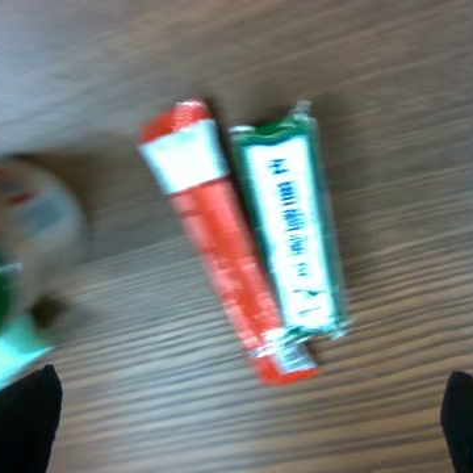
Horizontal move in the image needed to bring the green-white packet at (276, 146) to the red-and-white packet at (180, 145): left.
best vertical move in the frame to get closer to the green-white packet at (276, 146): up
